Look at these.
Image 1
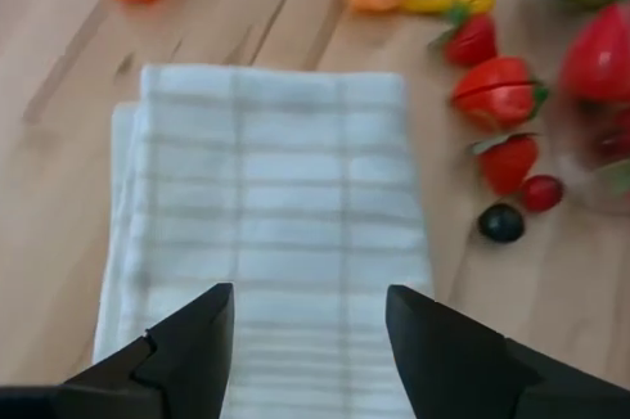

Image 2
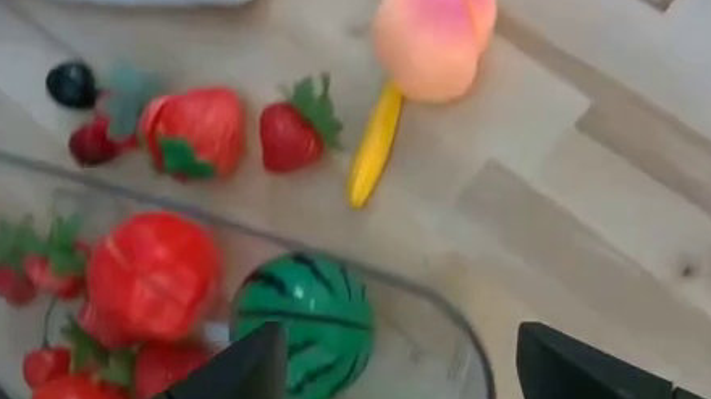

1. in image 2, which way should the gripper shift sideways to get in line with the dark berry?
left
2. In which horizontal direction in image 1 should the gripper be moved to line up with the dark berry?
right
